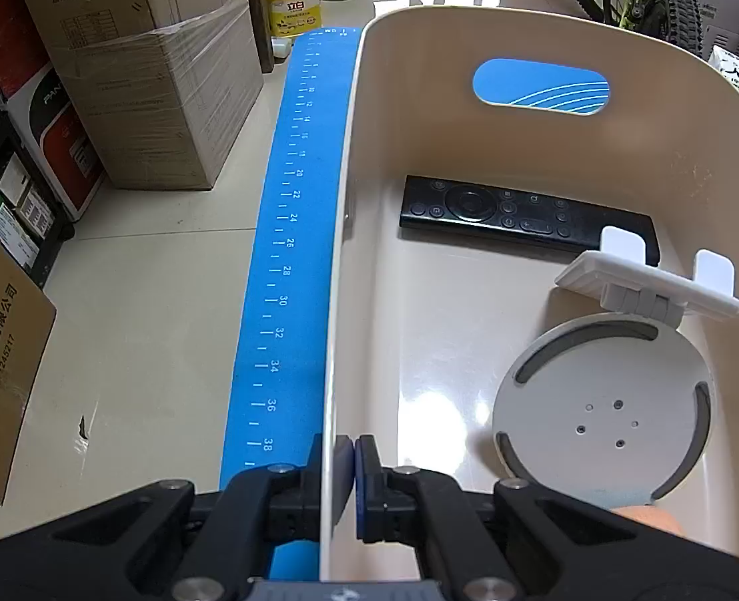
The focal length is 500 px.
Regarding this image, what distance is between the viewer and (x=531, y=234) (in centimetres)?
27.2

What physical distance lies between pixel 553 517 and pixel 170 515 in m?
0.07

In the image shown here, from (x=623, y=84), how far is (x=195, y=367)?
2.320 feet

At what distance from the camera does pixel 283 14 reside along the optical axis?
3.878ft

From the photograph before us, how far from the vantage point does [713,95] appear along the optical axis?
20.9 cm

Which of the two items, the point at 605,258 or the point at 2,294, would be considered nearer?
the point at 605,258

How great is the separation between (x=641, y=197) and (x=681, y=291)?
0.16m

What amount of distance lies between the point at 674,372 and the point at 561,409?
0.161ft

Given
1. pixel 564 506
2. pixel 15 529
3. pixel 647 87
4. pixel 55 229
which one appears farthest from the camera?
pixel 55 229

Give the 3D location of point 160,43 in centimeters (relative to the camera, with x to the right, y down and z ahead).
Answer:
(-32.9, -41.8, 67.3)

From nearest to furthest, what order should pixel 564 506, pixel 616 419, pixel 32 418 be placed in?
pixel 564 506
pixel 616 419
pixel 32 418

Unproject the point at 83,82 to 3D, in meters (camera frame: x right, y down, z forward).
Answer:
(-0.512, -0.406, 0.734)

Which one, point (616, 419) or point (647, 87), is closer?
point (616, 419)

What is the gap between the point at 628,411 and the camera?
175mm

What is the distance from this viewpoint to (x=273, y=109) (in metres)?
1.12

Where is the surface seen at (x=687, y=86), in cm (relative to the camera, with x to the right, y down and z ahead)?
(18.0, -12.3, 22.0)

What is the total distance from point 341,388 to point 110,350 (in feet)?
2.59

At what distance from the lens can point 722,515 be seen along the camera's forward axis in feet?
0.59

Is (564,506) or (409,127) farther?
(409,127)

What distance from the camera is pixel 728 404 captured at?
0.21 metres

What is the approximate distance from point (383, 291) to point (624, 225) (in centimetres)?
15.6

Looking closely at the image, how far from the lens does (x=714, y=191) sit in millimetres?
225

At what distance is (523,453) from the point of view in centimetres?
19.5
